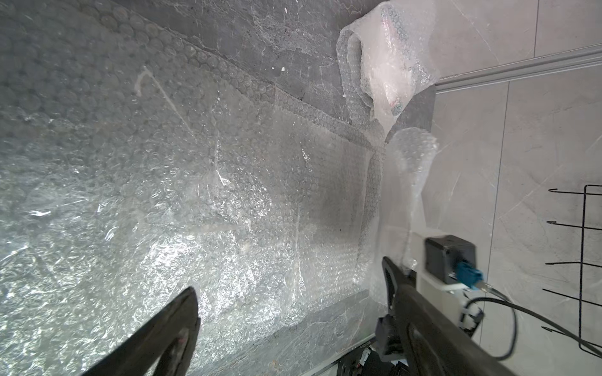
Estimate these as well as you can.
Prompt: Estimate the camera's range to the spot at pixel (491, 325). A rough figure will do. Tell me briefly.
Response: 607 mm.

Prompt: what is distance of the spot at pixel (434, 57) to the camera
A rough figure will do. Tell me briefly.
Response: Its depth is about 653 mm.

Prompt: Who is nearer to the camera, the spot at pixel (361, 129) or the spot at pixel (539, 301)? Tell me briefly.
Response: The spot at pixel (361, 129) is nearer.

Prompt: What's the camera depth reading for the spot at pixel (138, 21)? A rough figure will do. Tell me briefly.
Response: It's 169 mm away.

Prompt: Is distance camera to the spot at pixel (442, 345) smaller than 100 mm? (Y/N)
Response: Y.

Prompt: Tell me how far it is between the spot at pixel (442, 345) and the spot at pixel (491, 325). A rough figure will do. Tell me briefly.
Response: It comes to 790 mm.

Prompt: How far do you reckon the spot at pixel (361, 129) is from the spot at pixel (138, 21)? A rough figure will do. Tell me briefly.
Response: Looks like 344 mm.

